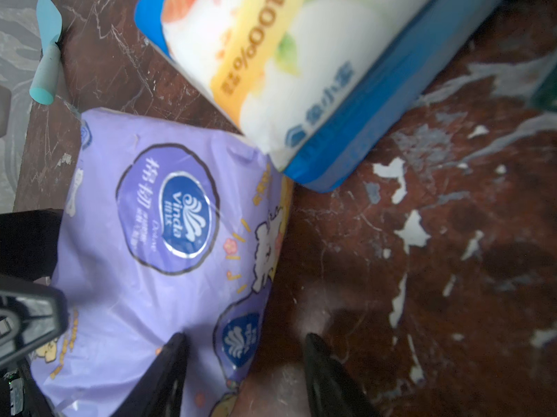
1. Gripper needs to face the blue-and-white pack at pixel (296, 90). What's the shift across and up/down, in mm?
Translate 11 millimetres to the right and 87 millimetres up.
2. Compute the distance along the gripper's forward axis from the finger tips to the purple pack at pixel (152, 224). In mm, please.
17 millimetres or so.
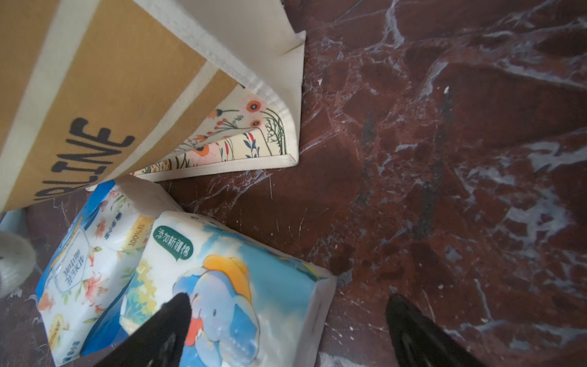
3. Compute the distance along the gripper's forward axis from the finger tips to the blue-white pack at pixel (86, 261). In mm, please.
61 millimetres or so.
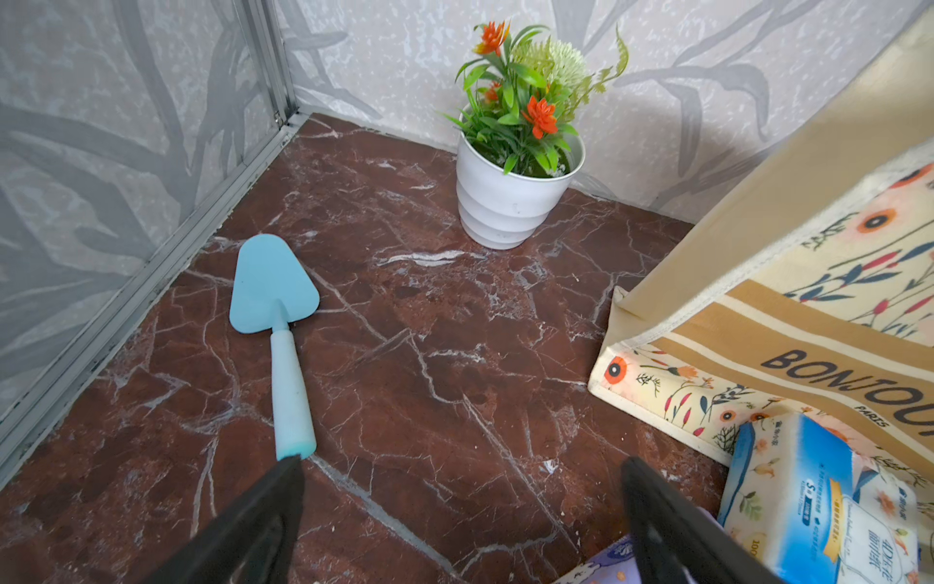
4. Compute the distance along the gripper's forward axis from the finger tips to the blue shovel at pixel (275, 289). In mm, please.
210 millimetres or so.
